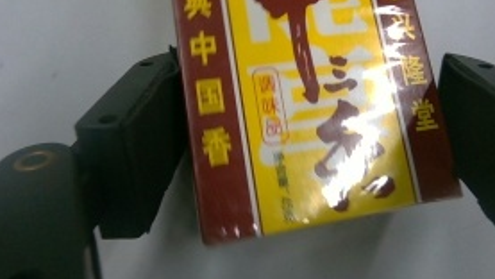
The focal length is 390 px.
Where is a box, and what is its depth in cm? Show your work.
Location: (318, 129)
Edge pixels: (183, 64), (419, 28)
Apparent span = sqrt((419 - 183)^2 + (64 - 28)^2) = 239 px
Actual span: about 5.4 cm
Depth = focal length * actual span / apparent span = 390 * 5.4 / 239 = 8.8 cm
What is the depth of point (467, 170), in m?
0.083
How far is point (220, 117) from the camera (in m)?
0.077
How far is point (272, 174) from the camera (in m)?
0.082
